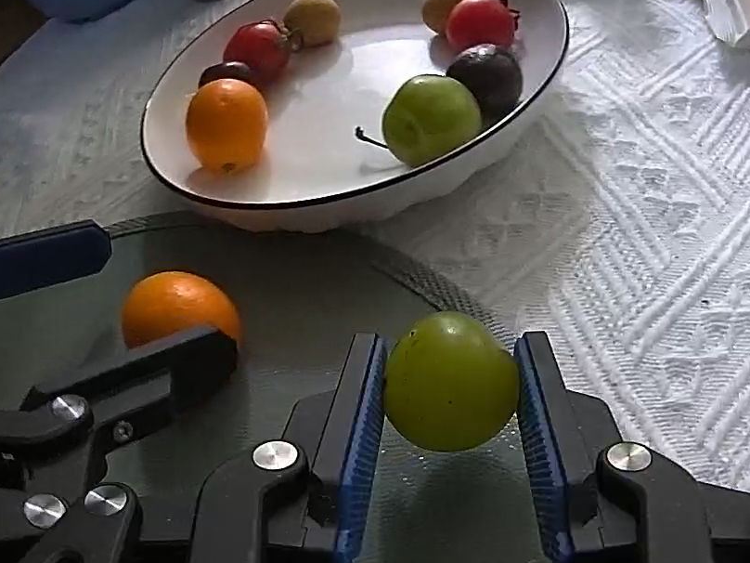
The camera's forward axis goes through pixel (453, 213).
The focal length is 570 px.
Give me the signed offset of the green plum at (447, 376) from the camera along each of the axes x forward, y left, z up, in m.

0.106, 0.000, -0.034

